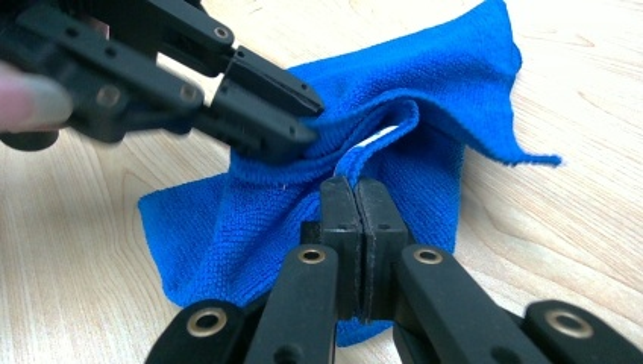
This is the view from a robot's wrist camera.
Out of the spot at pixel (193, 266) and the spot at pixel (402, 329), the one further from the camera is the spot at pixel (193, 266).
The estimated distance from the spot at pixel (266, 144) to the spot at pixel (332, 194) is 47mm.
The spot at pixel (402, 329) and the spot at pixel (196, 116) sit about 88mm from each other.
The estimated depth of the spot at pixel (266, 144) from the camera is 124mm.
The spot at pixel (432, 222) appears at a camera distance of 116mm.
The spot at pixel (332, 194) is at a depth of 87mm.
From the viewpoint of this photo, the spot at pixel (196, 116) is 108mm away.
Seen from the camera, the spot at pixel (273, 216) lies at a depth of 143mm.
